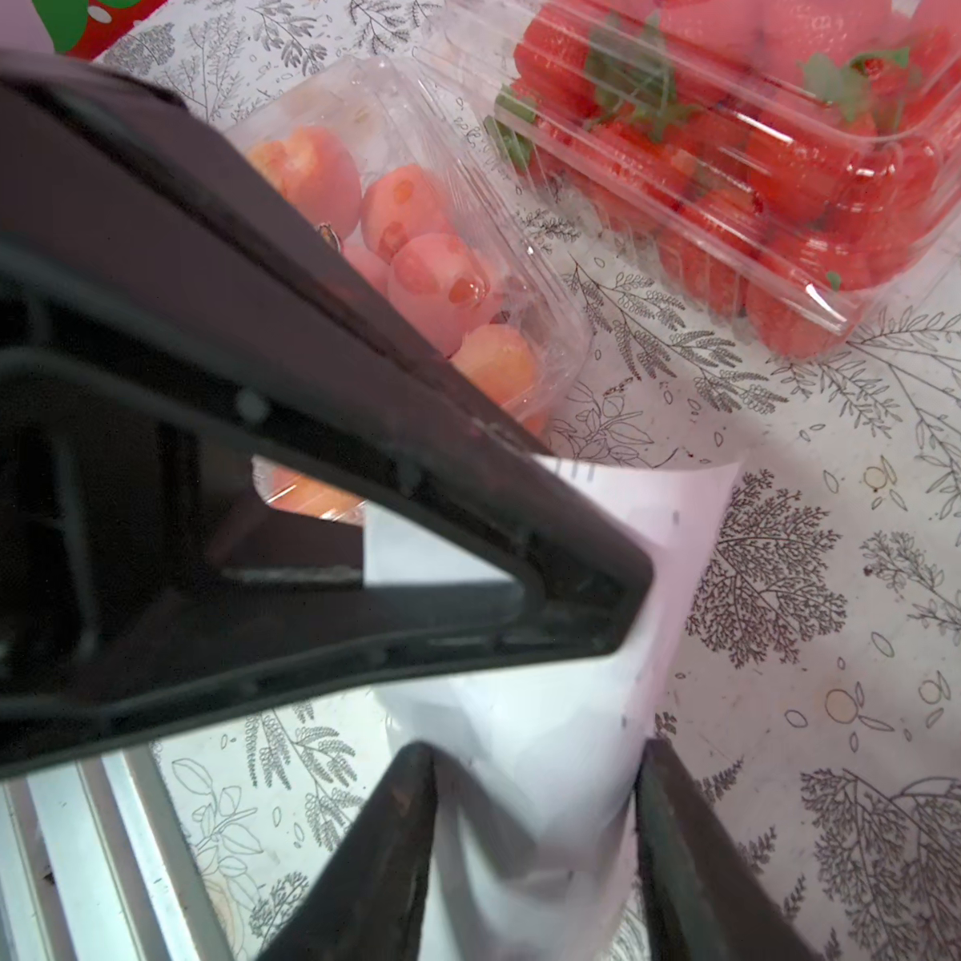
(1) Does the white sticker sheet at pixel x=677, y=523 appear on the right-hand side relative to the gripper? Reply YES or NO.
Solution: YES
(2) how far away is the white sticker sheet at pixel x=677, y=523 from the camera in this shot
Answer in centimetres. Answer in a sentence.
Solution: Seen from the camera, the white sticker sheet at pixel x=677, y=523 lies at a depth of 7.4 cm.
